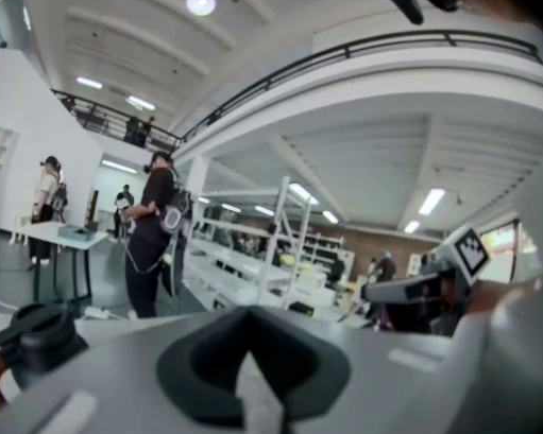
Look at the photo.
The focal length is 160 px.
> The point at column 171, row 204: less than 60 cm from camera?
nope
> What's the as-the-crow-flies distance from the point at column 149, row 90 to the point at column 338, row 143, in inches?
280.9 in
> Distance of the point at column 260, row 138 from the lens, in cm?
200.1 cm
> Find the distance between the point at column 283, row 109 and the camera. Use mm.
1592 mm
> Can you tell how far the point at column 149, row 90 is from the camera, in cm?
423.4 cm
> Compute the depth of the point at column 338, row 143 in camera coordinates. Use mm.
2184 mm
